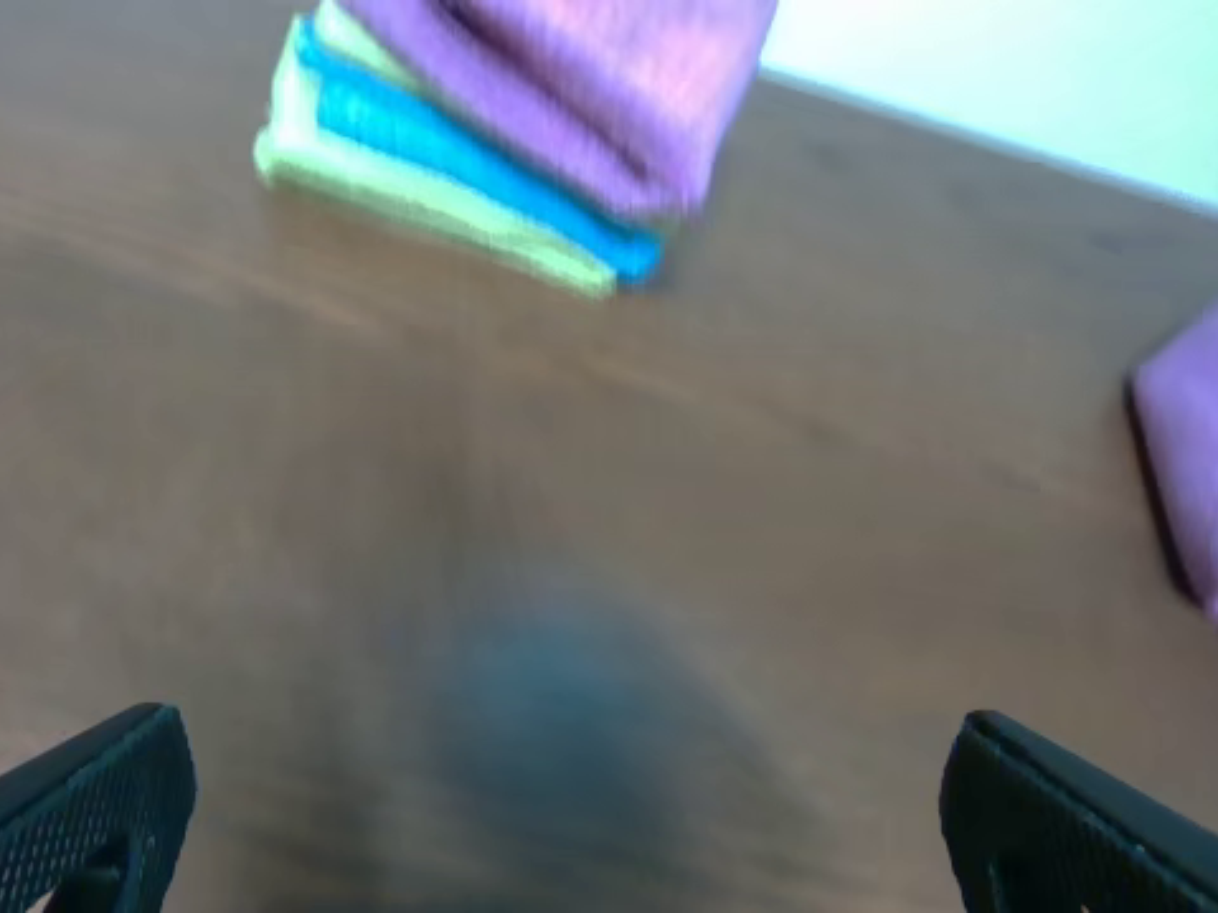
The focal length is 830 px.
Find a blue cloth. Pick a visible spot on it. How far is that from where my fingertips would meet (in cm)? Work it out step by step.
Where the fingertips would meet: pixel (550, 750), depth ≈ 9.5 cm
Blue cloth: pixel (369, 112), depth ≈ 31.1 cm
Forward = object depth - fingertip depth = 31.1 - 9.5 = 21.6 cm
Right of the fingertips ≈ -7.1 cm
Down from the fingertips ≈ -16.5 cm
Distance = √(forward² + right² + down²) = √(21.6² + (-7.1)² + (-16.5)²) = 28.1 cm
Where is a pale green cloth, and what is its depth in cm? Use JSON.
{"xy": [308, 155], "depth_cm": 31.9}
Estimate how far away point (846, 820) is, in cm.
23.1
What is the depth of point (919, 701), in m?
0.263
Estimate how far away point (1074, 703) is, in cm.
27.7
